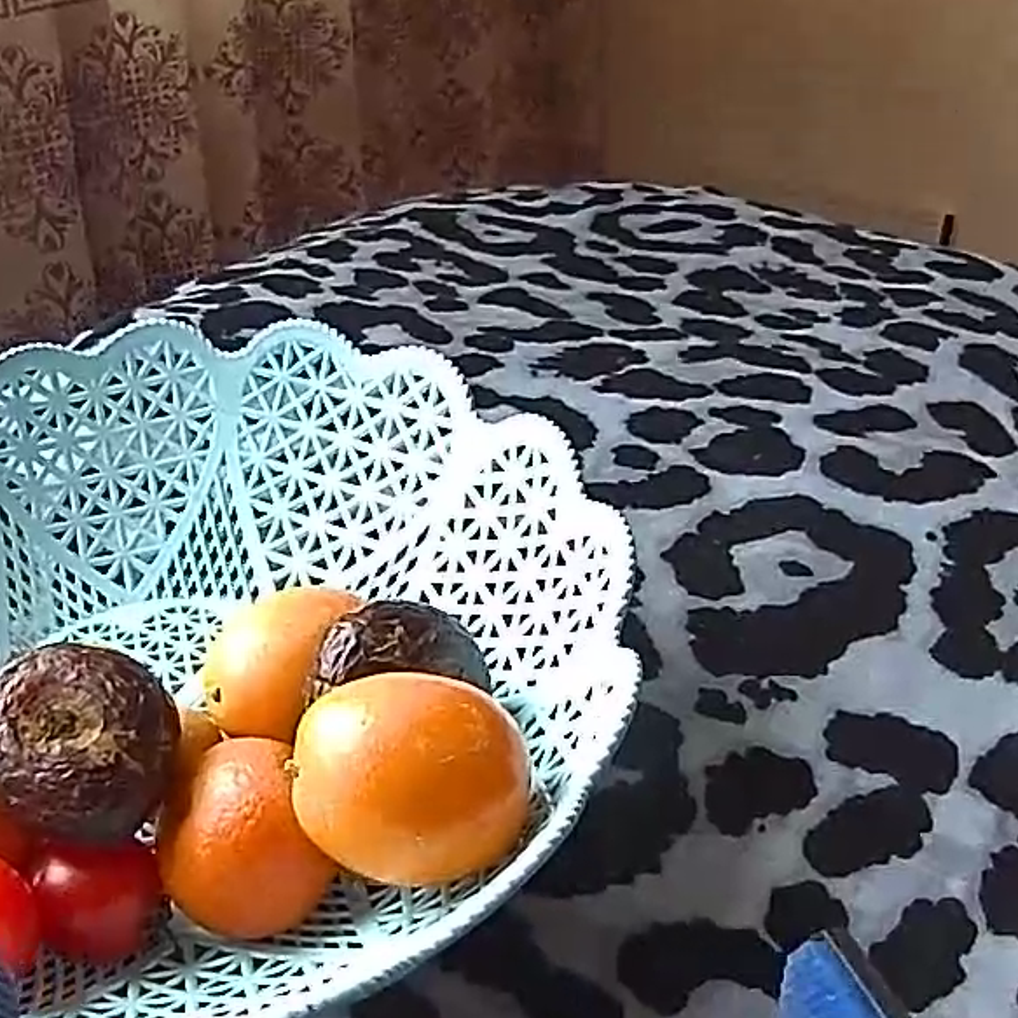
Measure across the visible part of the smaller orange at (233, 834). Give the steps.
True size ≈ 3.6 cm
Endpoints: (205, 758), (270, 935)
Size in pixels = √((270 - 205)² + (935 - 758)²) = 189 px
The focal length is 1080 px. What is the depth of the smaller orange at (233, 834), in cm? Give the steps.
Depth = focal length · true size / size in pixels = 1080 · 3.6 / 189 = 20.6 cm
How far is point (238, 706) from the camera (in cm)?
22.8
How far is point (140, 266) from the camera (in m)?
0.816
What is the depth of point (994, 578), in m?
0.276
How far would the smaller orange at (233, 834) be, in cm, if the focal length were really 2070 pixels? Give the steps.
Depth = focal length · true size / size in pixels = 2070 · 3.6 / 189 = 39.4 cm
